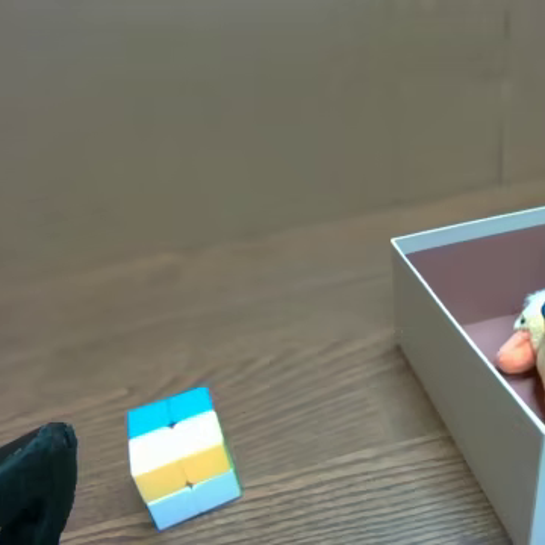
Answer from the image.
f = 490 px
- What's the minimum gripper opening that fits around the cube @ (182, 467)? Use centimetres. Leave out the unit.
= 5
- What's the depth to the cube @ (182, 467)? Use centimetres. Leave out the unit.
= 26
